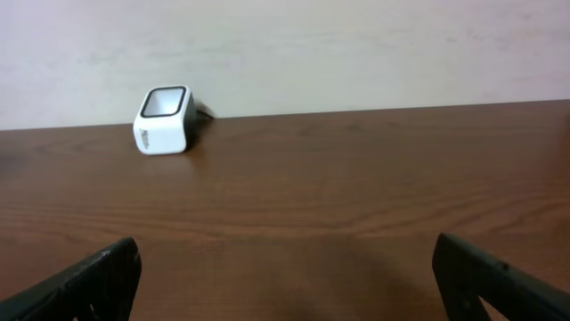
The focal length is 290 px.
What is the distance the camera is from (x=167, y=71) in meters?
0.568

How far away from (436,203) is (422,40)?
0.331m

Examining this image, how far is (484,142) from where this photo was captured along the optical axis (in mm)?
458

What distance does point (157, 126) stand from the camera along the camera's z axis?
46.1 centimetres

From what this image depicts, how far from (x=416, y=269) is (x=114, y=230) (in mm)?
338

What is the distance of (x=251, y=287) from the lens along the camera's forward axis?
0.268 metres

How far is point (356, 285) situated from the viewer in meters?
0.262

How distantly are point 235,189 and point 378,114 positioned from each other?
339mm

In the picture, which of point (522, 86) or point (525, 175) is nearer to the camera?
point (525, 175)

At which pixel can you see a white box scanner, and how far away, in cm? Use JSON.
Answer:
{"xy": [164, 120], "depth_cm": 46.3}

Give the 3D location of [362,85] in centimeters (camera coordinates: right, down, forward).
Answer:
(15.9, -14.6, 57.0)

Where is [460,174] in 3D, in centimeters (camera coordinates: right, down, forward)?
(24.3, 2.0, 39.2)

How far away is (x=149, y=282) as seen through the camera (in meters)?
0.281

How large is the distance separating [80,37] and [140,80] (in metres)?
0.125

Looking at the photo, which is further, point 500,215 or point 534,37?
point 534,37

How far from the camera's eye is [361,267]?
278 millimetres

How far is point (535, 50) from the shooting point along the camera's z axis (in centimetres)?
52.7

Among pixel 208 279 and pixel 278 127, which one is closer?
pixel 208 279
